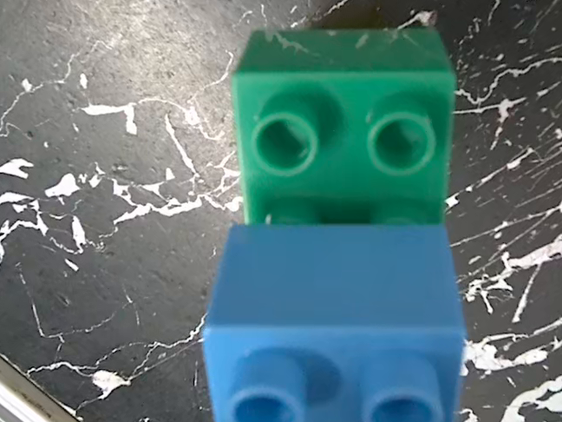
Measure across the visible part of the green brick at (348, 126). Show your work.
True size ≈ 3.2 cm
Opposite edges: (236, 126), (451, 126)
Size in the image = 451 - 236 = 215 px
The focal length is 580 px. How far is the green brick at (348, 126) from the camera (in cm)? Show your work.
Distance from the camera = focal length * true size / size in the image = 580 * 3.2 / 215 = 8.6 cm
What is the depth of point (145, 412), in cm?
27.9
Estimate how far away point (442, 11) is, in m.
0.19
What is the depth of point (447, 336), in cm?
7.0
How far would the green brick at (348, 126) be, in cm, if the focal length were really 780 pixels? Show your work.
Distance from the camera = focal length * true size / size in the image = 780 * 3.2 / 215 = 11.6 cm
